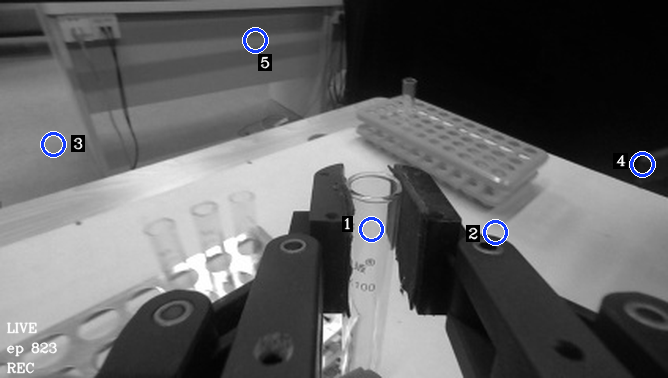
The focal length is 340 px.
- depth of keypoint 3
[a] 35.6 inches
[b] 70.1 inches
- [b]
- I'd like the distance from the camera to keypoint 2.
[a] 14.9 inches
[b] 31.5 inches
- [a]
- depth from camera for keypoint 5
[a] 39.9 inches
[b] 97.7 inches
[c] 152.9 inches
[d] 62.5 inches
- [d]
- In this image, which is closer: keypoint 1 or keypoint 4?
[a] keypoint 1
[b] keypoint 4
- [a]
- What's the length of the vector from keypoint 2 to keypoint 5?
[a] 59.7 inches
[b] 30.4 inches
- [a]
